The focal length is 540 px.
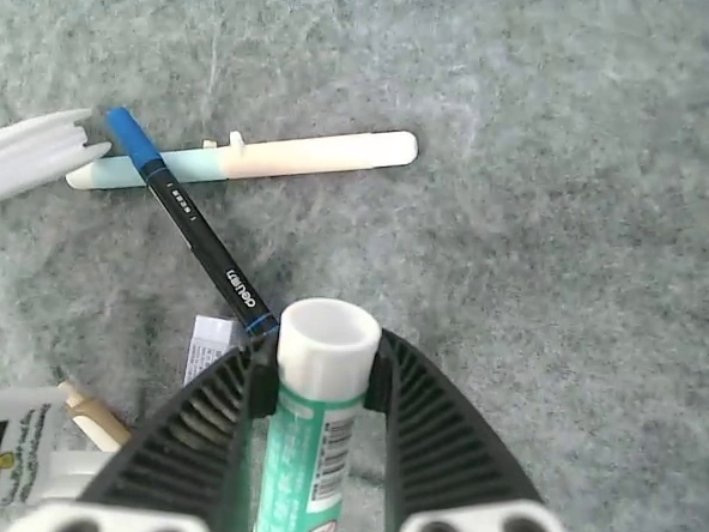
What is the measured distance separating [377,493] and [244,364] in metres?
0.091

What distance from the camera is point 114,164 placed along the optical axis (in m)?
0.224

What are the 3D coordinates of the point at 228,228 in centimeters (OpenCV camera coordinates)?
(-5.0, -1.5, 21.2)

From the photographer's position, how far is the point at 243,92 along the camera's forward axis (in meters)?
0.219

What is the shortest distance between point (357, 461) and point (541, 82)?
14.6 centimetres

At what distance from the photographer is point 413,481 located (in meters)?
0.089

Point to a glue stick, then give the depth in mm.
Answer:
(305,452), 122 mm

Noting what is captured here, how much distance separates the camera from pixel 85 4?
25.1 centimetres

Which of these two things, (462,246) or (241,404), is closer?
(241,404)

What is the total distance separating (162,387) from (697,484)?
0.186 m

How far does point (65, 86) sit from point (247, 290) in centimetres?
14.0

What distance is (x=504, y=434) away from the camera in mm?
176

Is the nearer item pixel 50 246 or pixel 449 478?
pixel 449 478

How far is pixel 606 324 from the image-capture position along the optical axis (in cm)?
17.1

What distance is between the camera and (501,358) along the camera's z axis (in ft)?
0.587

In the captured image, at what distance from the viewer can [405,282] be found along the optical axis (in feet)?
0.625

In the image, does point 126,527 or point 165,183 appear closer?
point 126,527

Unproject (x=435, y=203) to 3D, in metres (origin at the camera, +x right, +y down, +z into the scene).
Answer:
(0.029, -0.022, 0.190)
